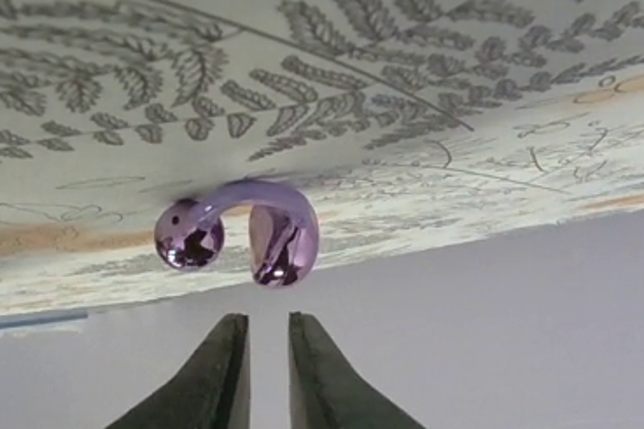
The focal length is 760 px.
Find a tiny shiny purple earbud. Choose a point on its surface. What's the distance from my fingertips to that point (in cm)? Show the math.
Where the fingertips would meet: at (267, 319), depth ≈ 14.9 cm
Tiny shiny purple earbud: at (282, 218), depth ≈ 13.9 cm
Ahead = object depth - fingertip depth = 13.9 - 14.9 = -1.0 cm
Right of the fingertips ≈ 0.3 cm
Down from the fingertips ≈ -2.0 cm
Straight-line distance = √(ahead² + right² + down²) = √((-1.0)² + 0.3² + (-2.0)²) = 2.3 cm
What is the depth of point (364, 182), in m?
0.154
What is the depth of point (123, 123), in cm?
8.1
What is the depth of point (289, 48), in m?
0.065
